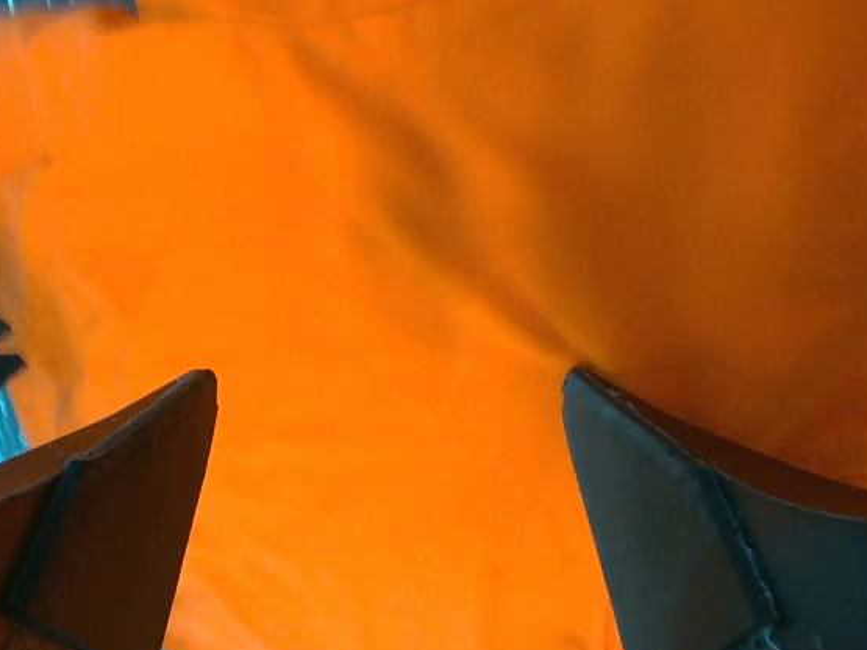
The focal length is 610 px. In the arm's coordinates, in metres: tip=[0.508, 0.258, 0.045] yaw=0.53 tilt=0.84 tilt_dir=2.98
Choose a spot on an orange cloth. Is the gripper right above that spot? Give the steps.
Orange cloth: pixel (380, 172)
Spot straight below the gripper: (457, 346)
Error right in the picture ≈ -0.025 m
Error up in the picture ≈ 0.046 m
Picture right, in the arm's axes = (cos(yaw), sin(yaw)) = (cos(0.53), sin(0.53)) = (0.863, 0.506)
Picture up, in the arm's axes = (-sin(yaw), cos(yaw)) = (-0.506, 0.863)
Move = error right · picture right + error up · picture up = -0.025 · (0.863, 0.506) + 0.046 · (-0.506, 0.863) = (-0.045, 0.027) m
Goal = tip + move = (0.508, 0.258) + (-0.045, 0.027) = (0.463, 0.285) m
Distance to move = √((-0.045)² + 0.027²) = 0.052 m
Lined up (within 0.02 m)? 0.052 ≥ 0.02, so no
